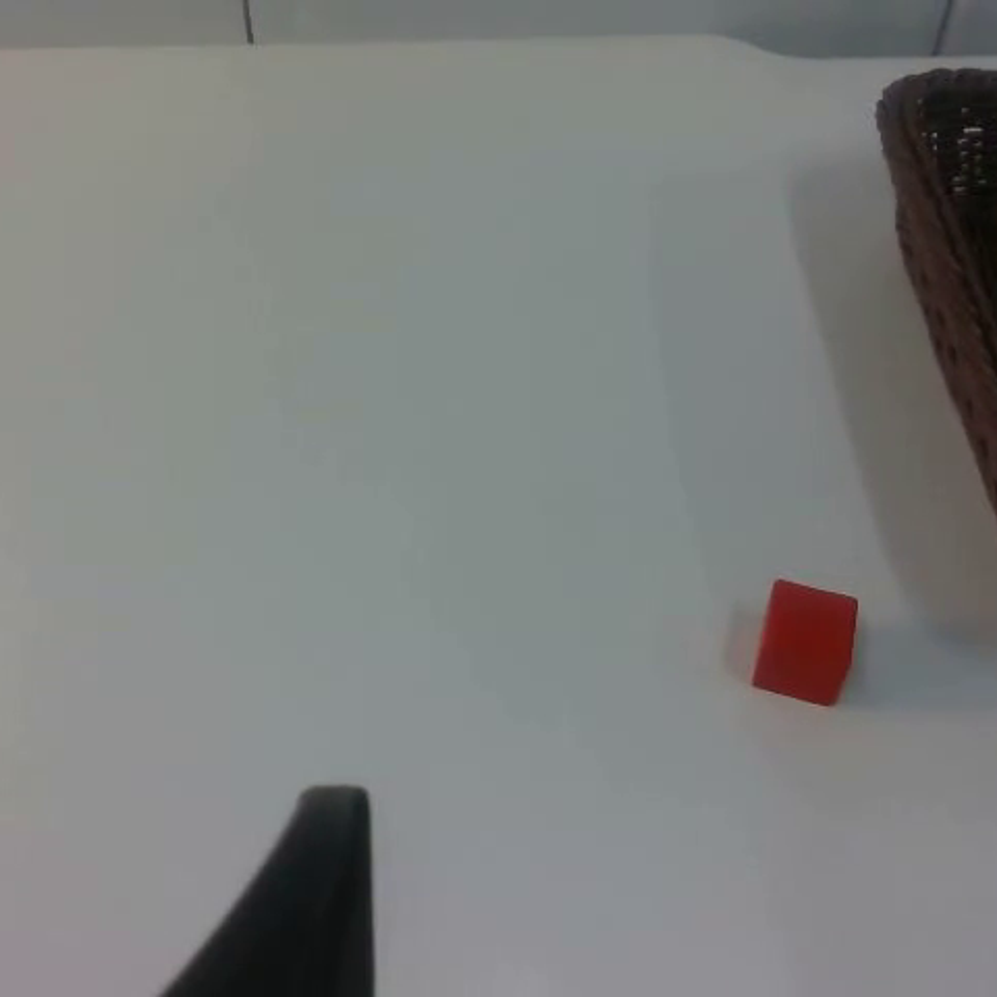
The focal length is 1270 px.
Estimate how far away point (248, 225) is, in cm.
64.1
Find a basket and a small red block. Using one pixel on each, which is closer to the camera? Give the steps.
Basket: pixel (971, 140), depth ≈ 58.3 cm
Small red block: pixel (804, 653), depth ≈ 43.3 cm
Comparison: 43.3 < 58.3
Answer: small red block
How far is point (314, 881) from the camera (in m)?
0.125
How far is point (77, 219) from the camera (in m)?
0.647
